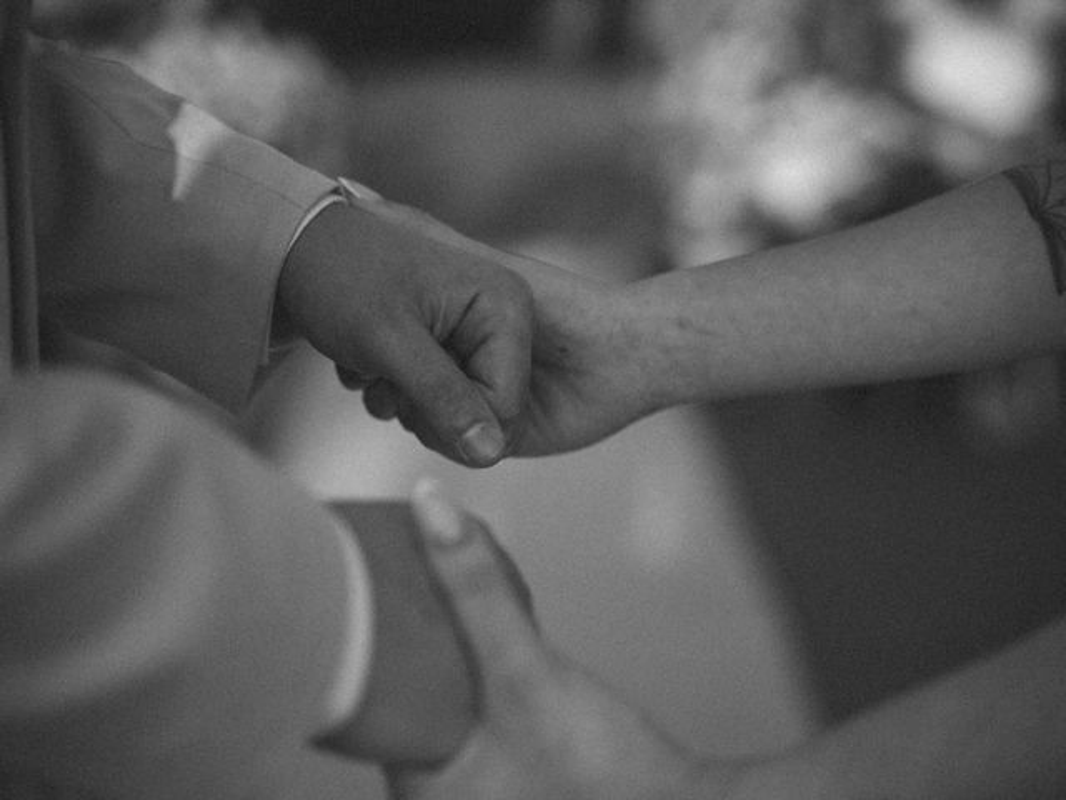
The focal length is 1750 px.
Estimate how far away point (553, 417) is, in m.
1.039
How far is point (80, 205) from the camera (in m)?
0.934
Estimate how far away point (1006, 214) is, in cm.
100.5
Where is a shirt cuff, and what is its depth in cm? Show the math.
Pixel: (353, 635)
Edges: (343, 722), (350, 532)
Size in the image = √((350 − 343)² + (722 − 532)²) = 190 px
Real size ≈ 8.0 cm
Depth = focal length × real size ÷ size in the image = 1750 × 8.0 ÷ 190 = 73.7 cm
